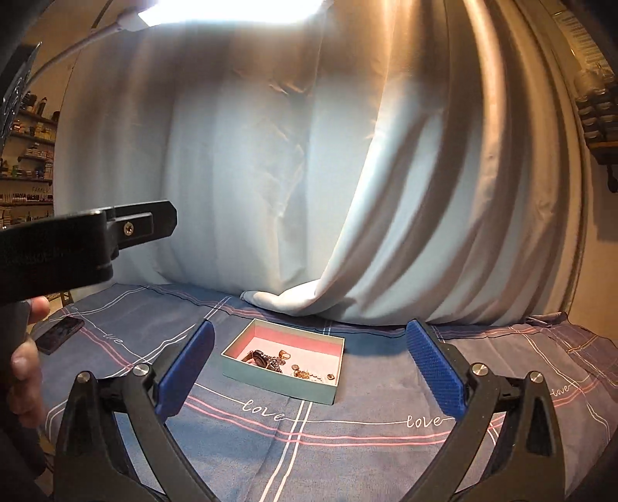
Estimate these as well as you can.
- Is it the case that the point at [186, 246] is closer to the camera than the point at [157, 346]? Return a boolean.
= False
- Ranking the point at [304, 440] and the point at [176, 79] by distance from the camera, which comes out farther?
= point at [176, 79]
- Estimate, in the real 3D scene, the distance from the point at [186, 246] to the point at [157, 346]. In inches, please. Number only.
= 12.7
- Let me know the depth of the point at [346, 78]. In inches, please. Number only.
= 16.2
